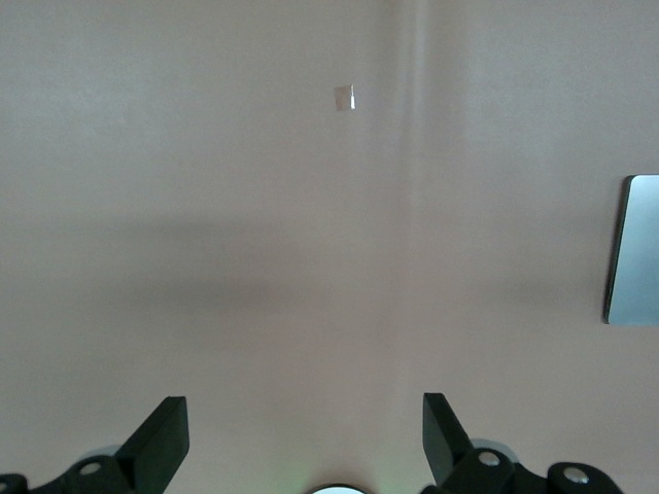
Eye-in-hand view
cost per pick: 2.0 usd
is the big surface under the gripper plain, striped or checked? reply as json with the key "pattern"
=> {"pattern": "plain"}
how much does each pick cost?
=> each pick costs 2.0 usd.
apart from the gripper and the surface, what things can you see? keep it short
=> a flat rounded-corner panel, a small shiny scrap, part of a round white thing
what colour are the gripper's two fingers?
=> the gripper's fingers are black.
What distance is the point at pixel (633,250) from the camera at, in inches? A rough figure will do. Leave out the unit.
=> 21
